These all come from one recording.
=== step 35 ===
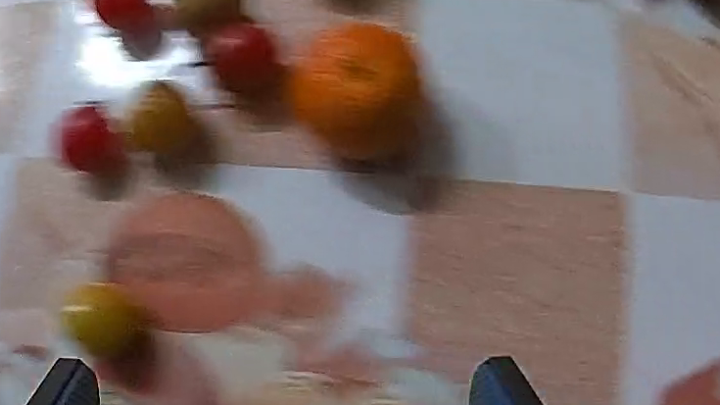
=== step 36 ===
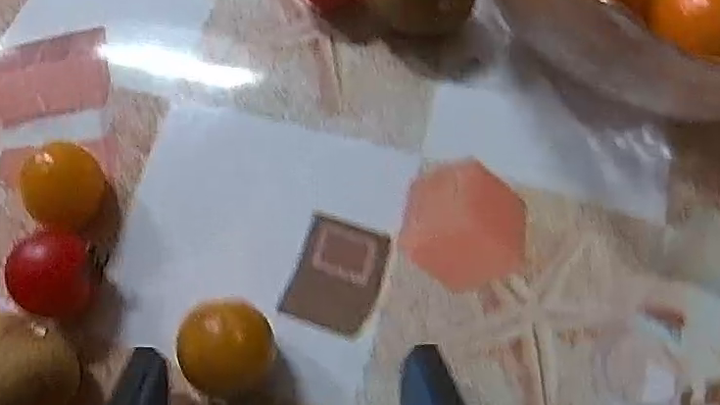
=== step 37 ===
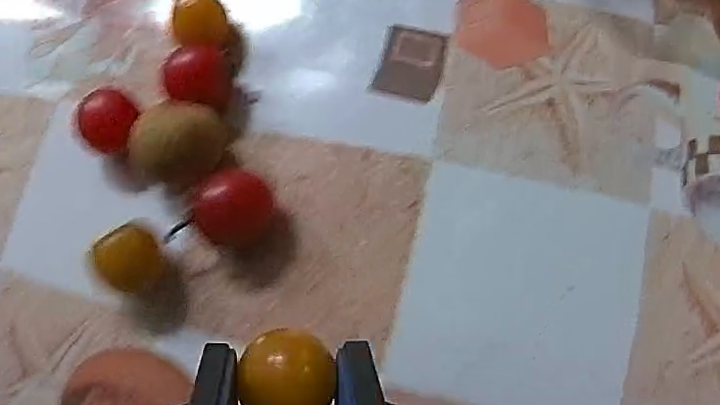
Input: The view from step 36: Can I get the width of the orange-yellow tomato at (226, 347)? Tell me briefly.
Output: Approximately 0.020 m.
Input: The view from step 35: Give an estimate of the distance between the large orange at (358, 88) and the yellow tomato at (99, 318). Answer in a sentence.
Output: I'd say 0.092 m.
